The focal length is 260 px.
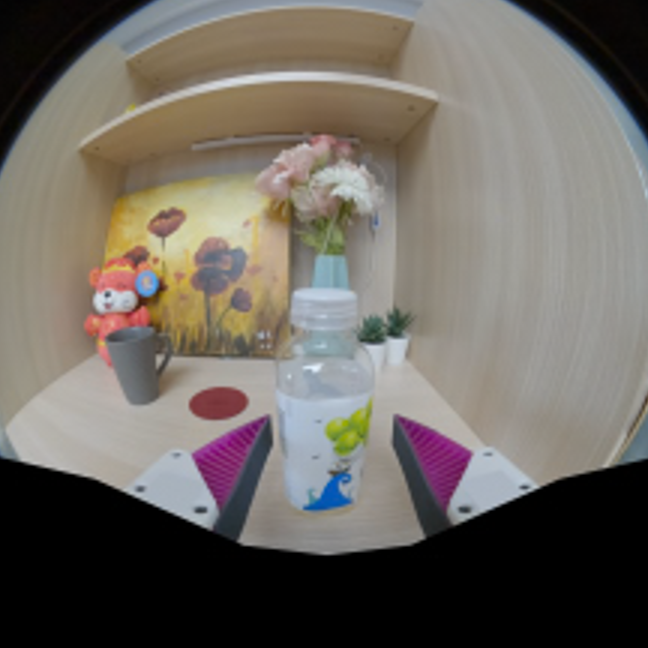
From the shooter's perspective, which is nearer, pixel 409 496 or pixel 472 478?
pixel 472 478

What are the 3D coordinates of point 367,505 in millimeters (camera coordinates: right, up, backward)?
(38, -162, -189)

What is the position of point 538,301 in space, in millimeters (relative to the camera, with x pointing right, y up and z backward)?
(199, 19, -181)

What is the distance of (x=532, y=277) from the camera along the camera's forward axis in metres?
0.19

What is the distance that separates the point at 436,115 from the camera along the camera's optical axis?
12.01 inches

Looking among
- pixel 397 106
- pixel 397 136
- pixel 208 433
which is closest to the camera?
pixel 208 433

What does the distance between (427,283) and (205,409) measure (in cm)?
41.0

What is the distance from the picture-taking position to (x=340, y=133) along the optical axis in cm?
48.2

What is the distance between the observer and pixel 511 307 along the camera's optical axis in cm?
22.3

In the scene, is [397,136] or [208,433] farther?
[397,136]

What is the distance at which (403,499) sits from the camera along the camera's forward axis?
0.19 metres

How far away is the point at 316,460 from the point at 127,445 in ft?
0.81

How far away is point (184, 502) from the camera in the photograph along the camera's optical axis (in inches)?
2.50

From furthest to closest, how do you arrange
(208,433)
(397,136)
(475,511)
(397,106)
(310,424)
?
(397,136) → (397,106) → (208,433) → (310,424) → (475,511)

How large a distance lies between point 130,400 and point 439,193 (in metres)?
0.58

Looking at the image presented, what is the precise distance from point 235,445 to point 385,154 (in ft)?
2.15

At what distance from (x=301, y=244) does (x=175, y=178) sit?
1.256ft

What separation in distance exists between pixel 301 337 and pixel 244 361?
389mm

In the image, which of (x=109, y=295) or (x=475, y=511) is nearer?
(x=475, y=511)

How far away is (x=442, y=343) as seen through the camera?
381 mm

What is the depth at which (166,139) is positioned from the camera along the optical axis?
0.40 m

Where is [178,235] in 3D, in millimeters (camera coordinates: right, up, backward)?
(-320, 191, -488)

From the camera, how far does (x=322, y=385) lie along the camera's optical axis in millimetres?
144
